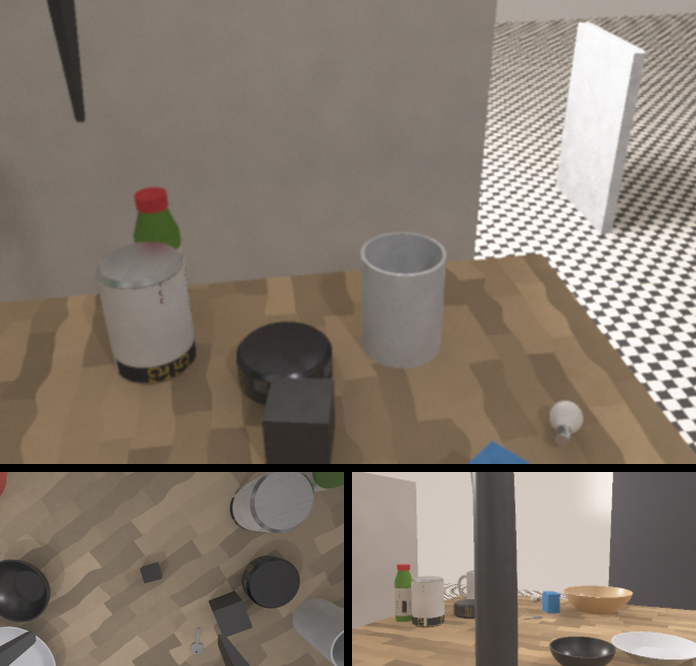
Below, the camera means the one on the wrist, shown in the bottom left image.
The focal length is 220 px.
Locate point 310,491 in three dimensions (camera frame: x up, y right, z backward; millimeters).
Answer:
(89, 157, -248)

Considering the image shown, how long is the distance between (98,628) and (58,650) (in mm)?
93

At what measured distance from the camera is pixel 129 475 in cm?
35.3

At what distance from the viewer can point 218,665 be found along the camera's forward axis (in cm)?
42.0

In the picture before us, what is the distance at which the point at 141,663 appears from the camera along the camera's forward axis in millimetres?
424

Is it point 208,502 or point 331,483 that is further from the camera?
point 208,502

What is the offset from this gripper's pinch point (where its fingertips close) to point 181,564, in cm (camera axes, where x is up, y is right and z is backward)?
(4.0, 3.7, -28.1)

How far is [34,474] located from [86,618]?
0.853 ft

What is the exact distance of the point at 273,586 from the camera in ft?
1.14

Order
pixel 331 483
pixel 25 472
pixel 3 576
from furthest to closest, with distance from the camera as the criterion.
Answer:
pixel 3 576, pixel 25 472, pixel 331 483

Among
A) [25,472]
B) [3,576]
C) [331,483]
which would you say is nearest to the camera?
[331,483]

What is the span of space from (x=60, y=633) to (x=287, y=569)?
16.48 inches

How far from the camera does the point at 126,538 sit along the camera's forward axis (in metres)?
0.37

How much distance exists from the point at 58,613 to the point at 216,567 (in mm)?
301

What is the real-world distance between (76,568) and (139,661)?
8.37 inches

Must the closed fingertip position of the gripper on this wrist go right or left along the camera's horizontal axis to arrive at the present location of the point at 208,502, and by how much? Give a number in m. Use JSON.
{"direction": "right", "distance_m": 0.082}

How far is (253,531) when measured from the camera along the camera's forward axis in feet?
1.20

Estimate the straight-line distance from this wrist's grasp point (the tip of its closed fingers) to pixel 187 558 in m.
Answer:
0.29

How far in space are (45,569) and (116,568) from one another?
0.13 metres

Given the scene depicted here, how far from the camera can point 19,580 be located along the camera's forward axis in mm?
391

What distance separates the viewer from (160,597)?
1.294 feet

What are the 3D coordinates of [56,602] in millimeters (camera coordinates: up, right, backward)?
(-62, -214, -402)

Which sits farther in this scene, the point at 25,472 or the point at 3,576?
the point at 3,576

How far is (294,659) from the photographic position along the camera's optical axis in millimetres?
413

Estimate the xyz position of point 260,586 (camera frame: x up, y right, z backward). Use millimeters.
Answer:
(-29, 141, -350)
